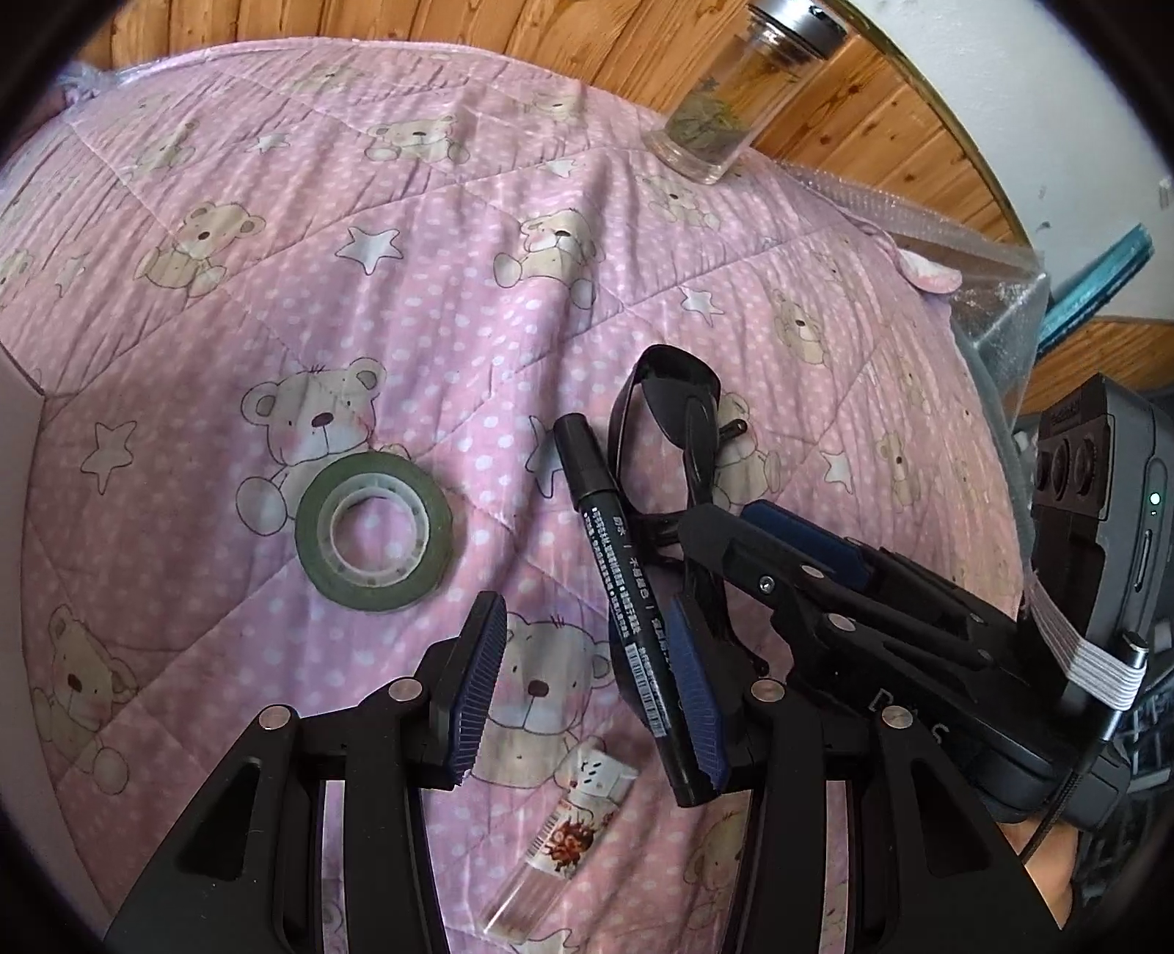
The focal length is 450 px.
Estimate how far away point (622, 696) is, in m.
0.141
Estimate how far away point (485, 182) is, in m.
0.194
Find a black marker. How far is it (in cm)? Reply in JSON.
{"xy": [637, 617], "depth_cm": 12.8}
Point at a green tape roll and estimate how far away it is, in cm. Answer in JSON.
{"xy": [365, 475], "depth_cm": 12.8}
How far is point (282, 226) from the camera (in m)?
0.143
